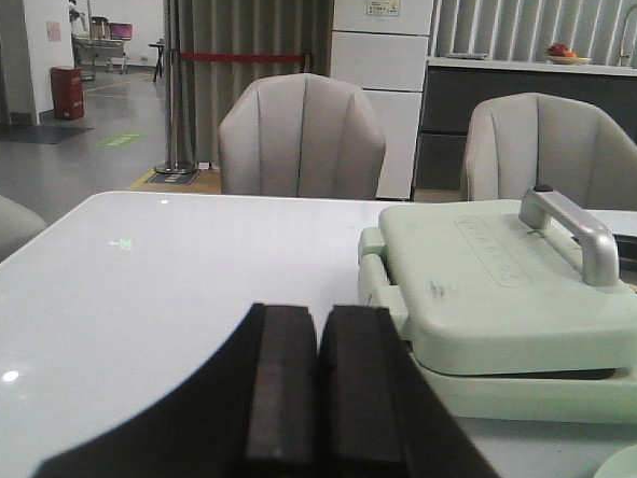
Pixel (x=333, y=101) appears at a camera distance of 1.581 metres.
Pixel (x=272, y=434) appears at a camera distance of 0.077 metres.
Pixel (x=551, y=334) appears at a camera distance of 0.351 metres.
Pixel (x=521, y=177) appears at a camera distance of 1.383 metres.
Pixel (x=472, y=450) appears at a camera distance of 0.074 metres.
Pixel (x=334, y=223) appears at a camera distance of 0.826 metres.
